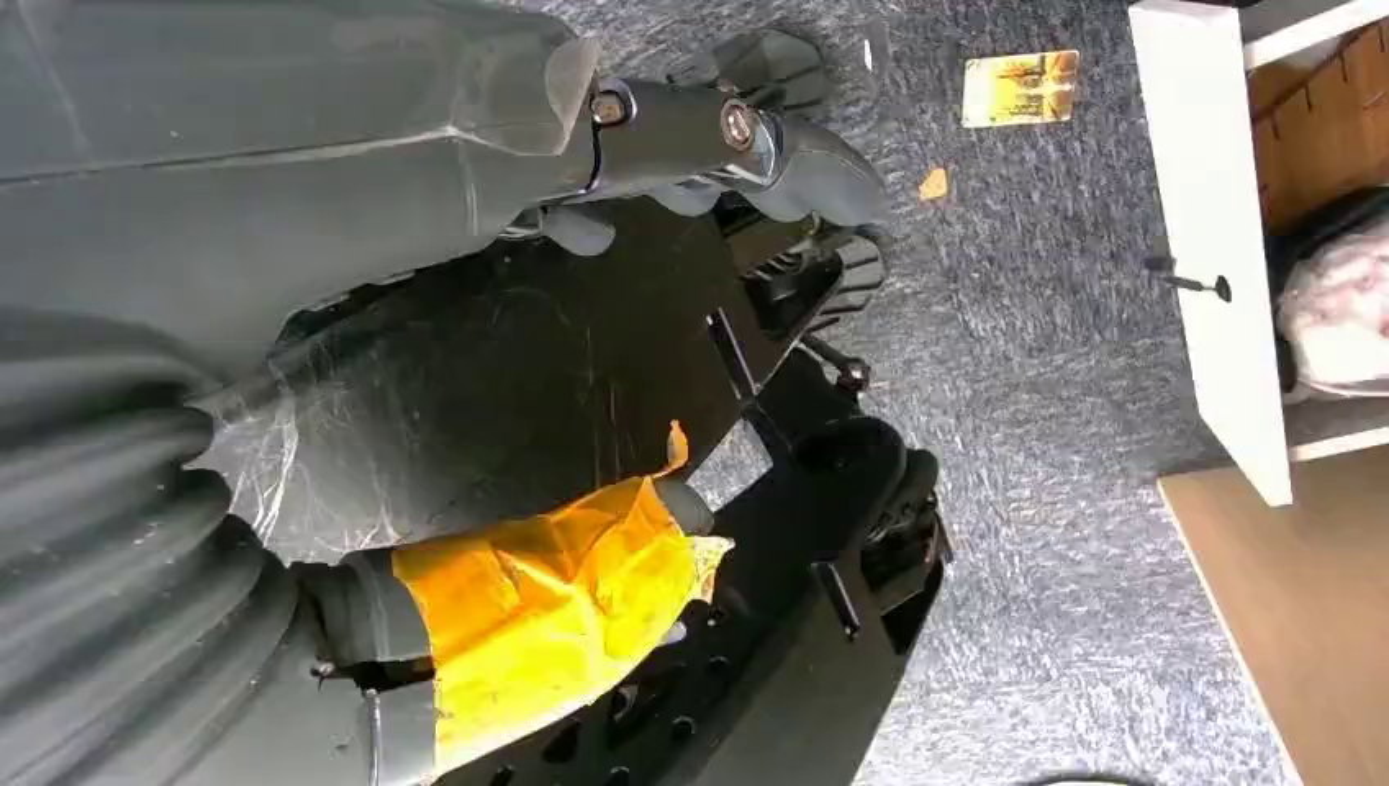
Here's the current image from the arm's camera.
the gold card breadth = 4.6 cm
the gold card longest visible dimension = 7.1 cm
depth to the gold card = 48.7 cm
